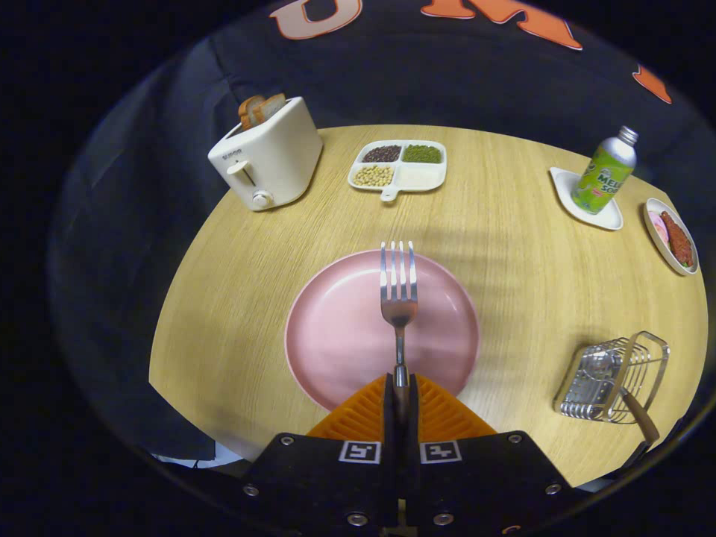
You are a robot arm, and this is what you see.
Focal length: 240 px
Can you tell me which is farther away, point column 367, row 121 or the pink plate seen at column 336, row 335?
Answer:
Point column 367, row 121
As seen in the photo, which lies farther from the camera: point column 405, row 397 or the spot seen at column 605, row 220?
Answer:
The spot seen at column 605, row 220
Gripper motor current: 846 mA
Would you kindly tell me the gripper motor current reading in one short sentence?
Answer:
The gripper motor current is 846 mA.
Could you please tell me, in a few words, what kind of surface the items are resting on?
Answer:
A light wooden table.
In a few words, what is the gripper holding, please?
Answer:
A metal fork.
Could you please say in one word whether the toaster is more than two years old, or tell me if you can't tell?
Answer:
Unknown
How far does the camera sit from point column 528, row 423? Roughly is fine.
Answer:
153 mm
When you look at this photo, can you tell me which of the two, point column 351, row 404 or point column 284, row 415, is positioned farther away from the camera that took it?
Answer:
Point column 284, row 415
